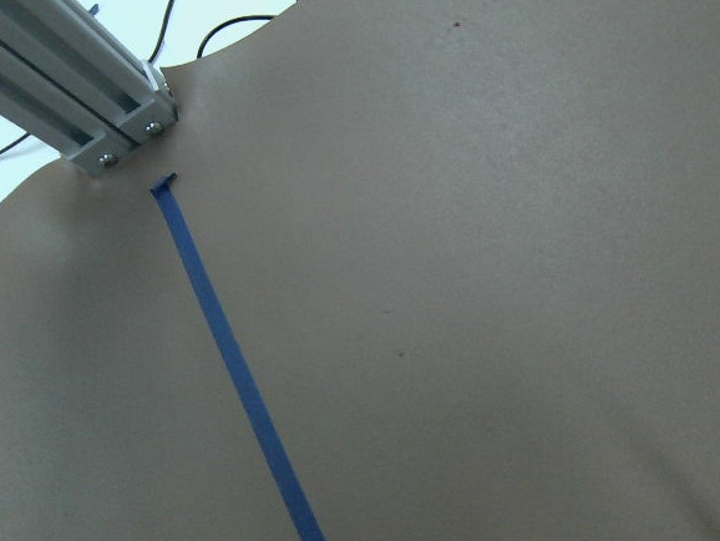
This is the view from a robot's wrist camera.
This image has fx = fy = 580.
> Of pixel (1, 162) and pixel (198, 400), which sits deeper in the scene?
Pixel (1, 162).
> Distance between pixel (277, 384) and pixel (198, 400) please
Approx. 4.3 centimeters.
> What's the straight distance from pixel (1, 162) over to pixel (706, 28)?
Approx. 55.5 centimeters.
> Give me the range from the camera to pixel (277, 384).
Approx. 27.7 centimeters.
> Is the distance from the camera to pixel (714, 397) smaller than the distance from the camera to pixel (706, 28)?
Yep.
